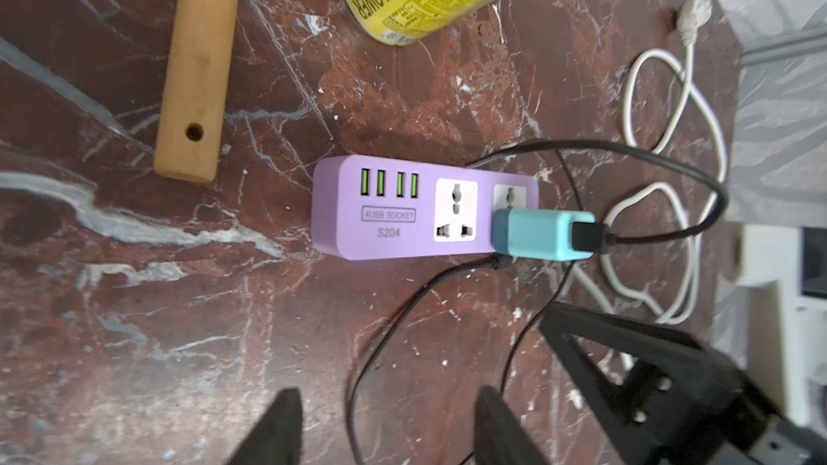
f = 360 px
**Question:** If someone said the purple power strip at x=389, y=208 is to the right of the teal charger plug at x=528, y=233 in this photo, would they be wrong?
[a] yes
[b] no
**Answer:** a

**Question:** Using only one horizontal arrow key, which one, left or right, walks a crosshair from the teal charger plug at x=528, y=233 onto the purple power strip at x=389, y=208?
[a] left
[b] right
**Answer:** a

